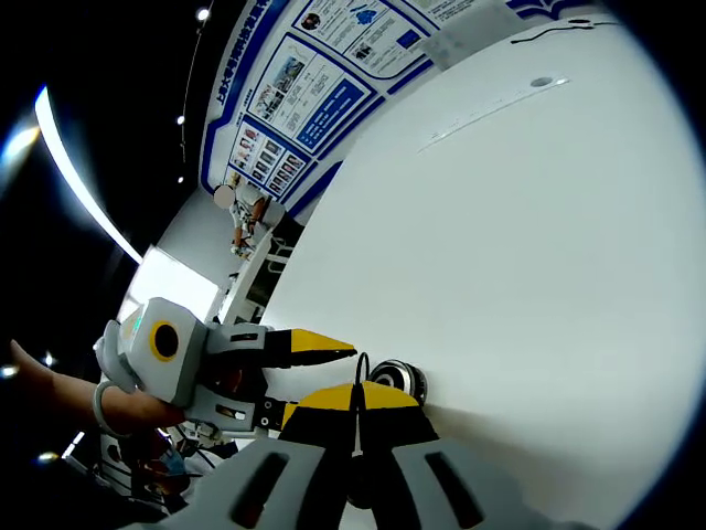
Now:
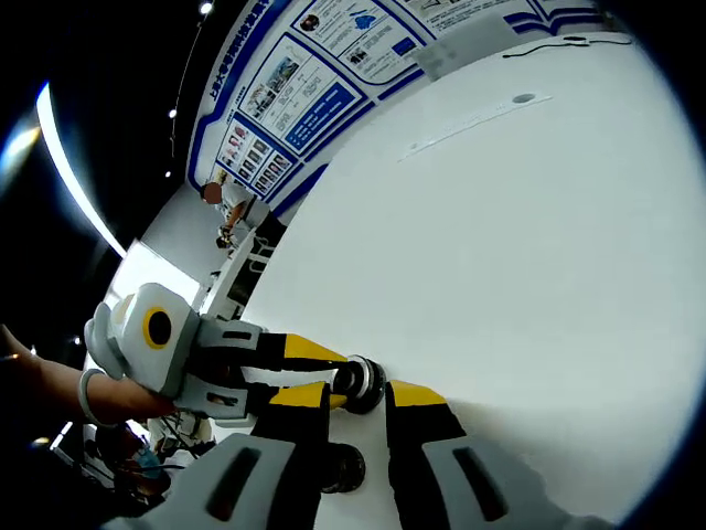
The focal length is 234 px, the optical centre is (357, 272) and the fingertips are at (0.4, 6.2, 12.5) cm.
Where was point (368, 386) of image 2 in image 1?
[408, 392]
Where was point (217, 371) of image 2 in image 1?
[229, 377]
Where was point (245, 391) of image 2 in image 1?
[252, 404]
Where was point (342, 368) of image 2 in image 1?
[377, 373]
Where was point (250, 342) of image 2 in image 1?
[257, 342]
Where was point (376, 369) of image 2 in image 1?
[416, 374]
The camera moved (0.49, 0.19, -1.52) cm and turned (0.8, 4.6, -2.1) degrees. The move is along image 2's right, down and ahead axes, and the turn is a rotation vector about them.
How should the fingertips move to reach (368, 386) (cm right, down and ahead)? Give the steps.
In image 1: (408, 392)
Lens distortion: too large to triangulate
Depth by eye ≈ 14.3 cm
Right of the camera ≈ 0.8 cm
Down from the camera ≈ 7.5 cm
Offset = (right, down, depth) - fingertips = (0.8, 7.5, 14.3) - (0.4, 6.2, 12.5) = (0.4, 1.3, 1.8) cm
Between the fingers? no
